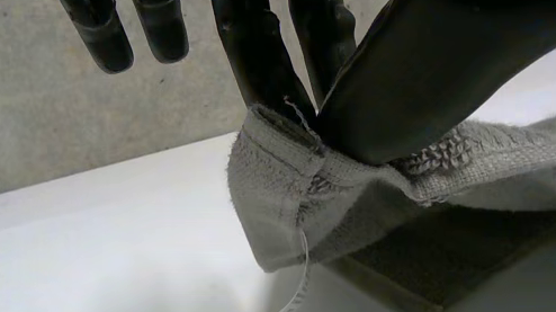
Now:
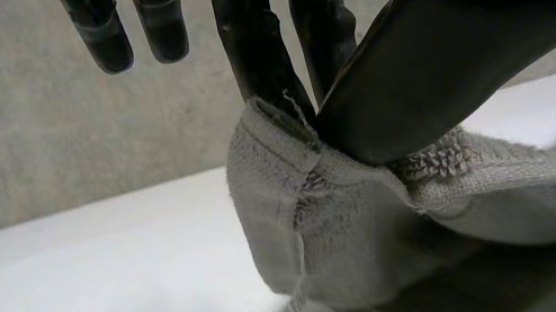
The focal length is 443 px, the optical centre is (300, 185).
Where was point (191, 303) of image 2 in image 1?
[154, 287]
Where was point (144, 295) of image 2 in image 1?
[104, 278]
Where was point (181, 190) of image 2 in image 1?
[155, 166]
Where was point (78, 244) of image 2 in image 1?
[40, 222]
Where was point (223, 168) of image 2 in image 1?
[200, 143]
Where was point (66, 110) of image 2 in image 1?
[30, 78]
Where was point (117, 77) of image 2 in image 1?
hidden
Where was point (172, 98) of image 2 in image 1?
[145, 67]
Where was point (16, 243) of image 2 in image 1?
out of view
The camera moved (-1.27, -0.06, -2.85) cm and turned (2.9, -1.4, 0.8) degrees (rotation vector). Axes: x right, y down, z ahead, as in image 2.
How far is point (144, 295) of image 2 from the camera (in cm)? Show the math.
In image 1: (104, 278)
Lens distortion: small
Corrected for the turn = (104, 278) rotated by (-2.9, 1.4, -0.8) degrees = (116, 303)
Shift in x = 116 - 144 = -28 px
Pixels from centre = 116 - 300 = -184 px
Depth = (focal length * move right - pixels from centre * move ahead) / shift = (443 * (-1.27) - (-184) * (-2.85)) / (-28) = (-562.61 - 524.4) / (-28) = -1087.01 / (-28) = 38.8 cm
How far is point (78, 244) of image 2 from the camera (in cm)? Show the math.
In image 1: (40, 222)
Lens distortion: small
Corrected for the turn = (40, 222) rotated by (-2.9, 1.4, -0.8) degrees = (54, 248)
Shift in x = 54 - 78 = -24 px
Pixels from centre = 54 - 300 = -246 px
Depth = (focal length * move right - pixels from centre * move ahead) / shift = (443 * (-1.27) - (-246) * (-2.85)) / (-24) = (-562.61 - 701.1) / (-24) = -1263.71 / (-24) = 52.7 cm
